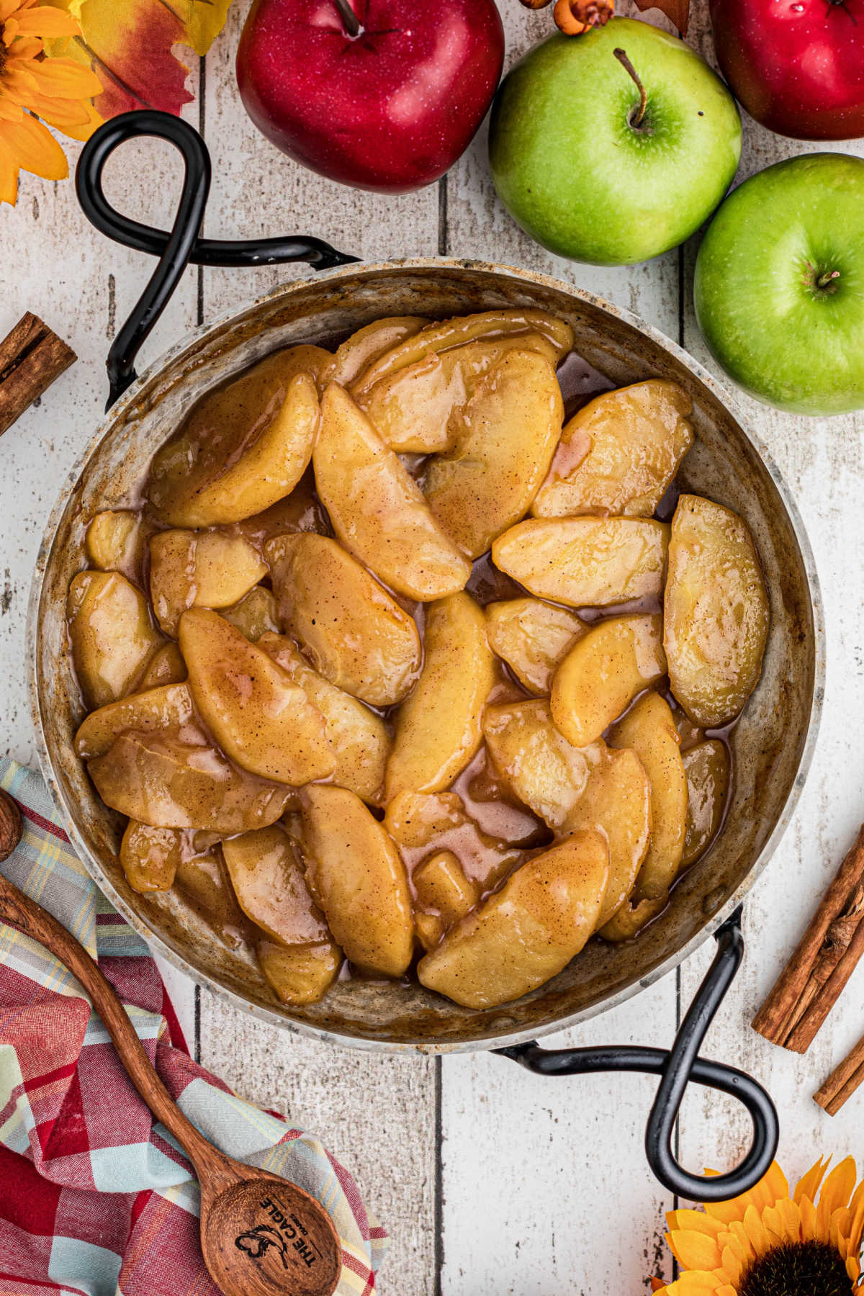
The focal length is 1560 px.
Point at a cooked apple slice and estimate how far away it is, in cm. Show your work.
Location: (713, 612)
Endpoints: (710, 500), (718, 726)
Span in pixels = sqrt((718 - 710)^2 + (726 - 500)^2) = 226 px
Real span: about 7.0 cm
Depth = focal length * real span / span in pixels = 1560 * 7.0 / 226 = 48.3 cm
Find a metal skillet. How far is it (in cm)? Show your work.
Location: (705, 469)
Endpoints: (114, 119), (767, 1161)
Span in pixels = sqrt((767 - 114)^2 + (1161 - 119)^2) = 1230 px
Real span: about 37.9 cm
Depth = focal length * real span / span in pixels = 1560 * 37.9 / 1230 = 48.1 cm
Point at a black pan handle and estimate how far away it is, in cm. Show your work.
Location: (179, 233)
Endpoints: (122, 114), (186, 265)
Span in pixels = sqrt((186 - 122)^2 + (265 - 114)^2) = 164 px
Real span: about 4.8 cm
Depth = focal length * real span / span in pixels = 1560 * 4.8 / 164 = 45.7 cm
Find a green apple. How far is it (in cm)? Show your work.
Location: (612, 142)
Endpoints: (492, 171), (736, 114)
Span in pixels = sqrt((736 - 492)^2 + (171 - 114)^2) = 251 px
Real span: about 7.6 cm
Depth = focal length * real span / span in pixels = 1560 * 7.6 / 251 = 47.2 cm
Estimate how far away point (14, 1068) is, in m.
0.509
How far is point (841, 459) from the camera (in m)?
0.534
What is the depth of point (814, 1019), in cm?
53.5
